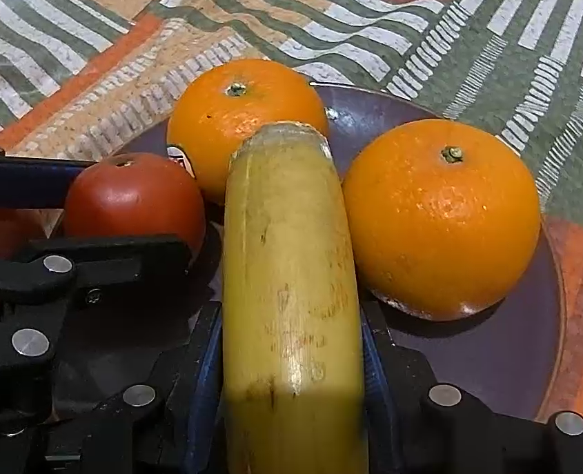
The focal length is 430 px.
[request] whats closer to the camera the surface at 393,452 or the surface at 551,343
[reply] The surface at 393,452
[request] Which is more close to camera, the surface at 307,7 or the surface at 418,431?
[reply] The surface at 418,431
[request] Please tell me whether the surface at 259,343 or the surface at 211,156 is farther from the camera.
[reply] The surface at 211,156
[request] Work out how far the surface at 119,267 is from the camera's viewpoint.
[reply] 104 mm
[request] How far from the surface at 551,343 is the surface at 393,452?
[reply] 84 mm
